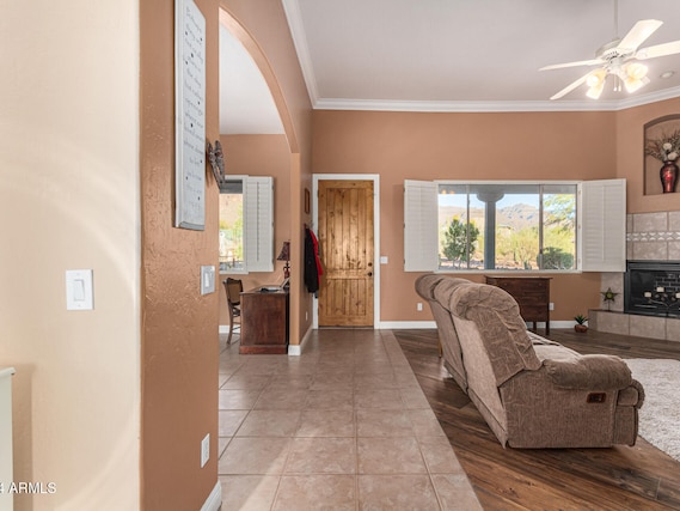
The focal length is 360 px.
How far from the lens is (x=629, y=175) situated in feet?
18.0

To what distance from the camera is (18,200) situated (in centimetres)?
122

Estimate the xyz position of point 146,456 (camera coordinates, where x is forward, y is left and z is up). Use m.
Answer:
(1.22, 0.64, -0.66)

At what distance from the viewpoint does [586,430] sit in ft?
7.00

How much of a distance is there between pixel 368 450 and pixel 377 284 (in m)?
3.61

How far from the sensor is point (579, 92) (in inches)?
208

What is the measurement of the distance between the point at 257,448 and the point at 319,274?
3.01 meters

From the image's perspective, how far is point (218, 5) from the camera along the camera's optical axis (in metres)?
1.81

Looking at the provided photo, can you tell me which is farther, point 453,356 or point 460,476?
point 453,356

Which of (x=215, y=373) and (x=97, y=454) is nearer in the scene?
(x=97, y=454)

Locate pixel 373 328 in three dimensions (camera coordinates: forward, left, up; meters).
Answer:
(5.74, -0.54, -1.16)

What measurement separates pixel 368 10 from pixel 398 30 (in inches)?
18.6

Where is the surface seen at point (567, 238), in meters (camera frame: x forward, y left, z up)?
(5.69, -3.67, 0.27)

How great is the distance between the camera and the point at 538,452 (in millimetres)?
2159

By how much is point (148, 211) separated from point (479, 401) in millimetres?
2489

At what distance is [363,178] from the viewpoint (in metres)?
5.75

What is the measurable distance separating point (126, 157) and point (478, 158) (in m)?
5.56

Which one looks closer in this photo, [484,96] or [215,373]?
[215,373]

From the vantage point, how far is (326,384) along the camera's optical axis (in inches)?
133

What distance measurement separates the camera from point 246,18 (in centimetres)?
229

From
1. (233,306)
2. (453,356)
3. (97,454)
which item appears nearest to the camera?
(97,454)

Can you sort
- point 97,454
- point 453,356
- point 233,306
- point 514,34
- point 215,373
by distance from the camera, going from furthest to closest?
point 233,306, point 514,34, point 453,356, point 215,373, point 97,454

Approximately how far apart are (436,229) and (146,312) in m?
4.95
